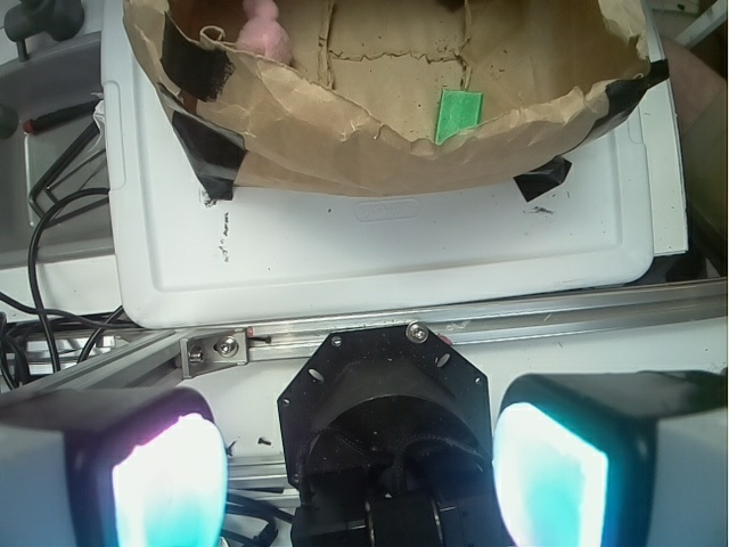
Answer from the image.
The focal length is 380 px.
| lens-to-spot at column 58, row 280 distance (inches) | 10.7 |
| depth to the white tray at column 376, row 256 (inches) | 10.8 |
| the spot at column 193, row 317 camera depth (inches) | 10.3 |
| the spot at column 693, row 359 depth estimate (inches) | 11.5 |
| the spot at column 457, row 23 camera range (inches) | 11.1 |
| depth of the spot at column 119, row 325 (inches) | 10.6 |
